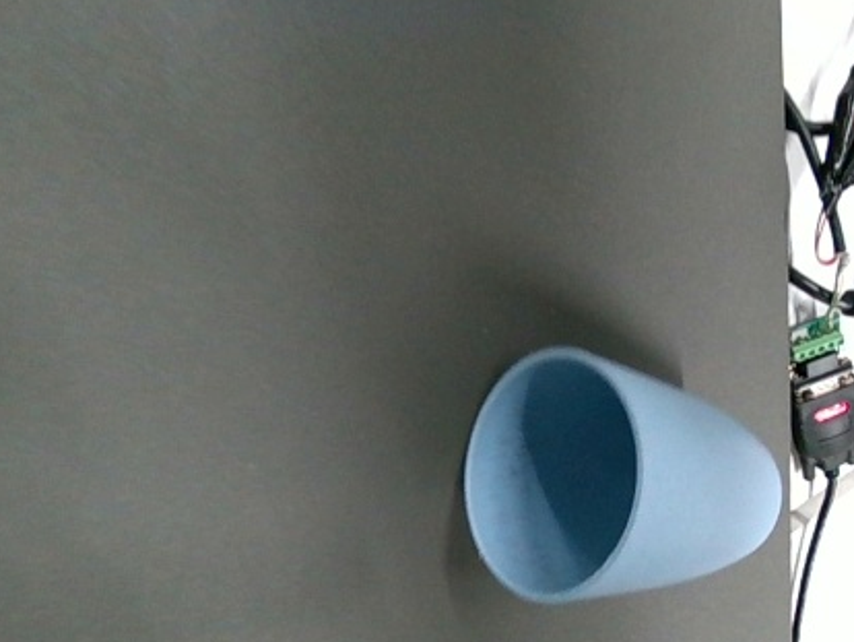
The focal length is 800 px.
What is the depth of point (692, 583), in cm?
37.1
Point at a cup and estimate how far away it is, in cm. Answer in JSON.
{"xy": [611, 484], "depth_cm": 31.8}
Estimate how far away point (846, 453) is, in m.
0.40
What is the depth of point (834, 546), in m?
0.46
